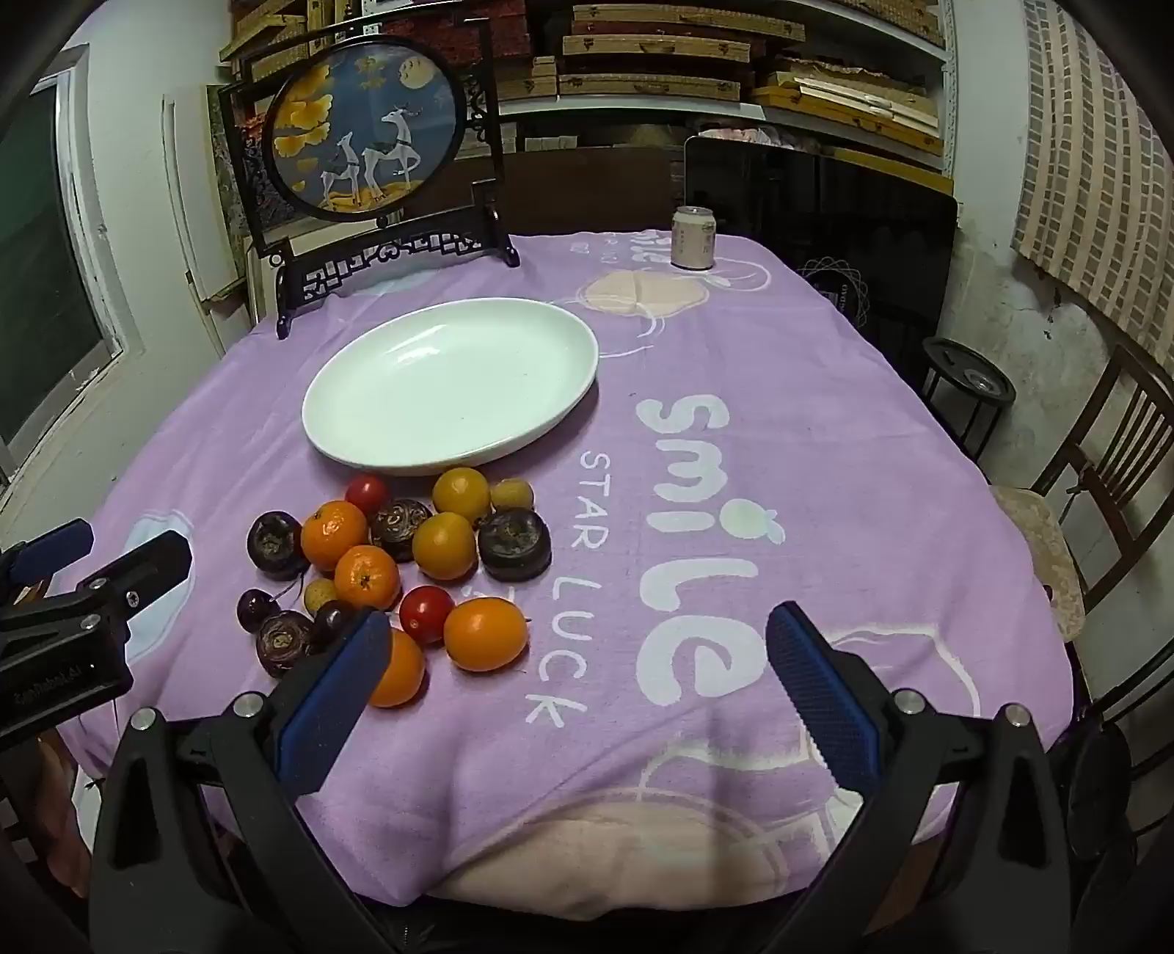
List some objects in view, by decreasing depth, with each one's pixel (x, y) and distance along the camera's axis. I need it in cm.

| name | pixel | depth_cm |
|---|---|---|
| white oval plate | [434, 389] | 37.4 |
| red cherry tomato | [367, 492] | 26.4 |
| yellow round fruit | [510, 493] | 26.3 |
| yellow round fruit | [464, 492] | 25.7 |
| dark brown water chestnut | [393, 528] | 24.8 |
| dark brown water chestnut | [514, 545] | 23.6 |
| dark brown water chestnut | [274, 545] | 23.5 |
| yellow round fruit | [444, 547] | 22.9 |
| yellow round fruit | [320, 591] | 21.5 |
| red cherry tomato | [423, 612] | 20.5 |
| dark brown water chestnut | [254, 606] | 19.9 |
| dark brown water chestnut | [332, 618] | 19.5 |
| yellow round fruit | [480, 634] | 19.1 |
| dark brown water chestnut | [284, 639] | 19.0 |
| yellow round fruit | [403, 679] | 17.8 |

